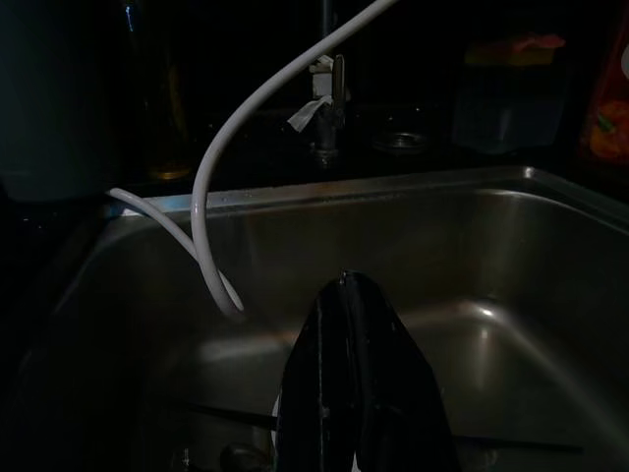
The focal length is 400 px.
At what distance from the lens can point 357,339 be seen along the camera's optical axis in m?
0.077

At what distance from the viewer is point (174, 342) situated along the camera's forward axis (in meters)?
0.452

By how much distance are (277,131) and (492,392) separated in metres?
0.411

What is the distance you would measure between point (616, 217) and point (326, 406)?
1.499 ft

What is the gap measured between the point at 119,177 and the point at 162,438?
0.888ft

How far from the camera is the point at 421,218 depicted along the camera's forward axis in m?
0.491

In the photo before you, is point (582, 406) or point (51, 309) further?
point (582, 406)

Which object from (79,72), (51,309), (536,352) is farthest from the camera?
(536,352)

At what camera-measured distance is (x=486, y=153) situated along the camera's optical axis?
52.3cm

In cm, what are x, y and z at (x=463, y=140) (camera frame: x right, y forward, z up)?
(20.6, 53.5, 11.9)

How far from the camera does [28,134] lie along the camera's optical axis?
351mm

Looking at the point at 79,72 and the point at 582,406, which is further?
the point at 582,406

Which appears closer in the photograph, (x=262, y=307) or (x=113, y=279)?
(x=113, y=279)

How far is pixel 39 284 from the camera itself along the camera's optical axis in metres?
0.285

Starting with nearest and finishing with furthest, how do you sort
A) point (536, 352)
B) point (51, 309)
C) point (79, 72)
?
1. point (51, 309)
2. point (79, 72)
3. point (536, 352)

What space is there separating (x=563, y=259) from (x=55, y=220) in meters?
0.528

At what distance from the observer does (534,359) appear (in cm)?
47.4

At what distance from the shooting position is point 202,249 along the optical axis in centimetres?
27.7

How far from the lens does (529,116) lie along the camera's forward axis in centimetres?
50.4

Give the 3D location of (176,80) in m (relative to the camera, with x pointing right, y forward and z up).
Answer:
(-0.143, 0.418, 0.156)

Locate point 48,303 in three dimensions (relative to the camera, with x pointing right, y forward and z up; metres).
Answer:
(-0.189, 0.284, -0.054)

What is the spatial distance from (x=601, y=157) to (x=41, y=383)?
1.937ft

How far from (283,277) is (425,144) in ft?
0.830
